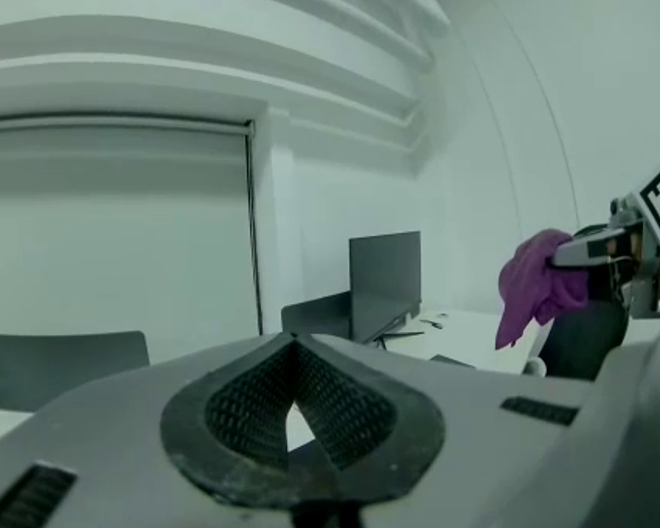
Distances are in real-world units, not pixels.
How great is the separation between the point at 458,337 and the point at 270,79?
1.363m

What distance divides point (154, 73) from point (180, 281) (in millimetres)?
787

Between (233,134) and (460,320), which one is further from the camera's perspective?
(460,320)

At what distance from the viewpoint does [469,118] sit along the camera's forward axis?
1.125m

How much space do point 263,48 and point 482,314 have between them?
1623 millimetres

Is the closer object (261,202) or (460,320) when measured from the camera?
(261,202)

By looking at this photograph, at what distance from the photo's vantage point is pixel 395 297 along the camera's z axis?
0.941 meters

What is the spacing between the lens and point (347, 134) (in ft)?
3.418

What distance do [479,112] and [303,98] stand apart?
1.015 meters

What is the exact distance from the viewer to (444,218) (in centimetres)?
136.0

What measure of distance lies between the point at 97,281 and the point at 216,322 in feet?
1.606

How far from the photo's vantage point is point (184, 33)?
477 mm

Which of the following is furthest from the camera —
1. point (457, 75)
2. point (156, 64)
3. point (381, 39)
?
point (457, 75)

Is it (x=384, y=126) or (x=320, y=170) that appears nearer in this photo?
(x=320, y=170)

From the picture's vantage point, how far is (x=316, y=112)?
928 mm

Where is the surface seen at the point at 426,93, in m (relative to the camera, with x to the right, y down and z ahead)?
(0.680, -1.081, 1.260)

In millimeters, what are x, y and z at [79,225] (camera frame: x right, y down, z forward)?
(-886, -94, 550)

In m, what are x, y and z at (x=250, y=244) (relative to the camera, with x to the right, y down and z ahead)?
(-0.341, -0.079, 0.969)

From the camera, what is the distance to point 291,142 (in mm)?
838

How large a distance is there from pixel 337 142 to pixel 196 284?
2.931 feet

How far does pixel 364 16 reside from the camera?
1.930ft

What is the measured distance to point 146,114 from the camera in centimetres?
62.9

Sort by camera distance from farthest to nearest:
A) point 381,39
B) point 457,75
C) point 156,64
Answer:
1. point 457,75
2. point 381,39
3. point 156,64
